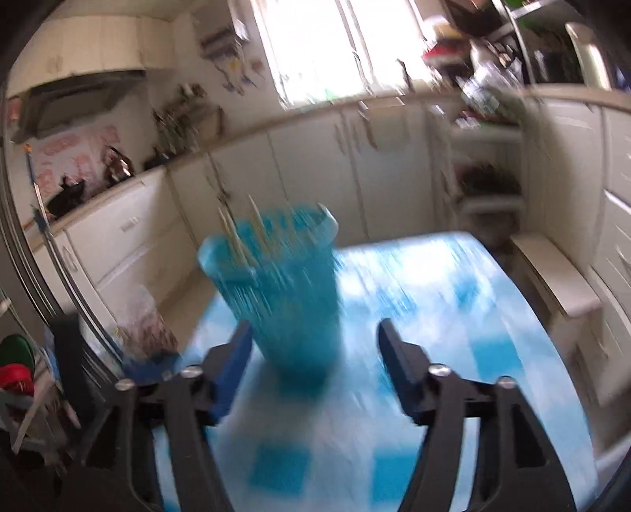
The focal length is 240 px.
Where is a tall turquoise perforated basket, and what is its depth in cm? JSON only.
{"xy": [288, 294], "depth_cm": 23.3}
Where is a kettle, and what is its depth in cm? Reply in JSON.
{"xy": [119, 167], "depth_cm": 112.3}
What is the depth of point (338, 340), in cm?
30.8
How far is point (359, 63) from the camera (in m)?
1.20
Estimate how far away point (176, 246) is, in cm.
140.3
